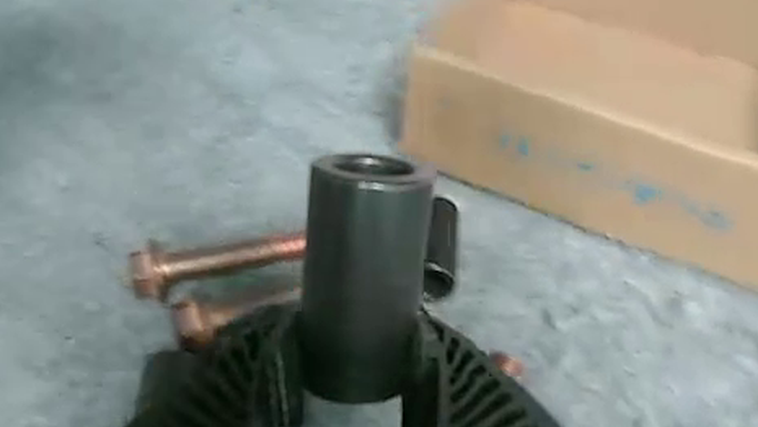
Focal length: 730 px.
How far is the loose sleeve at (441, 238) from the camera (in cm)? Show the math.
True span ≈ 3.6 cm
Edges: (439, 299), (443, 198)
Span in the image = √((443 − 439)² + (299 − 198)²) = 101 px
Depth = focal length × true span / span in the image = 730 × 3.6 / 101 = 26.0 cm
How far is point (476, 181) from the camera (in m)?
0.274
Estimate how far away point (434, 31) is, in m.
0.268
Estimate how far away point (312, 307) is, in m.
0.110
